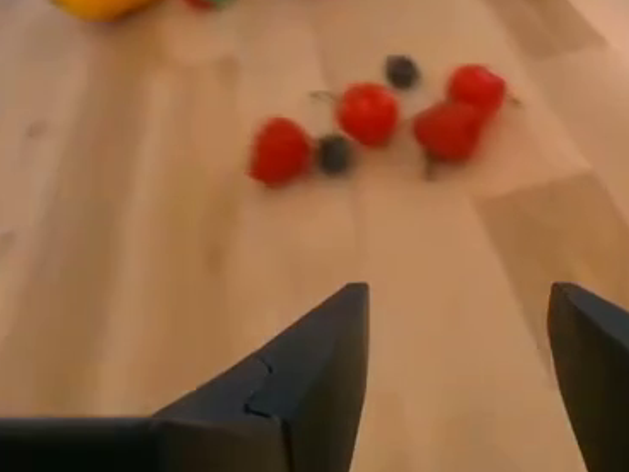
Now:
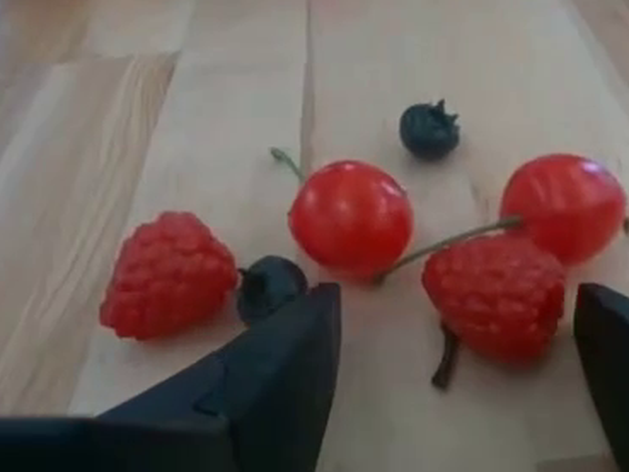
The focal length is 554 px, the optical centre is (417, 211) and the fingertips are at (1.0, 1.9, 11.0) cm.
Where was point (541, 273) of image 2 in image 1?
[466, 113]
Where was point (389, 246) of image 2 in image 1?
[390, 121]
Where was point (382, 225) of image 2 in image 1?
[384, 113]
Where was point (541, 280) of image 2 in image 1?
[466, 116]
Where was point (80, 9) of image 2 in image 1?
[155, 39]
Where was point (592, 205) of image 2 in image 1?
[488, 83]
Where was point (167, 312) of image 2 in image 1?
[285, 164]
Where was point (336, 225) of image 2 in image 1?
[362, 113]
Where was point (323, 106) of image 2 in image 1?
[334, 70]
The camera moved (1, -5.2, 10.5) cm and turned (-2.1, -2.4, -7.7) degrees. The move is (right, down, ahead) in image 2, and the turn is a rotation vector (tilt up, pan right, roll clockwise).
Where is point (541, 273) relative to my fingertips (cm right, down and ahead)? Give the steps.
Match in image 1: (466, 113)
Lens distortion: small
Corrected for the turn = (466, 113) rotated by (2.1, 2.4, 7.7) degrees = (504, 101)
Shift in y = 101 − 273 = -172 px
Pixels from centre = 101 − 211 = -110 px
Depth = (focal length × move down − pixels from centre × move ahead) ÷ shift = (554 × (-5.2) − (-110) × 10.5) ÷ (-172) = (-2880.8 − (-1155)) ÷ (-172) = -1725.8 ÷ (-172) = 10.0 cm
Right of the camera = (x − centre x) × depth ÷ focal length = (541 − 417) × 10.0 ÷ 554 = 2.2 cm
Down from the camera = (y − centre y) × depth ÷ focal length = (273 − 211) × 10.0 ÷ 554 = 1.1 cm
Offset = (right, down, depth) − fingertips = (2.2, 1.1, 10.0) − (1.0, 1.9, 11.0) = (1.2, -0.8, -1.0) cm
Between the fingers? maybe
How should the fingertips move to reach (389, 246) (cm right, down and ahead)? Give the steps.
Match in image 1: (390, 121)
Lens distortion: small
Corrected for the turn = (390, 121) rotated by (2.1, 2.4, 7.7) degrees = (427, 99)
Shift in y = 99 − 246 = -147 px
Pixels from centre = 99 − 211 = -112 px
Depth = (focal length × move down − pixels from centre × move ahead) ÷ shift = (554 × (-5.2) − (-112) × 10.5) ÷ (-147) = (-2880.8 − (-1176)) ÷ (-147) = -1704.8 ÷ (-147) = 11.6 cm
Right of the camera = (x − centre x) × depth ÷ focal length = (389 − 417) × 11.6 ÷ 554 = -0.6 cm
Down from the camera = (y − centre y) × depth ÷ focal length = (246 − 211) × 11.6 ÷ 554 = 0.7 cm
Offset = (right, down, depth) − fingertips = (-0.6, 0.7, 11.6) − (1.0, 1.9, 11.0) = (-1.6, -1.2, 0.6) cm
Between the fingers? maybe
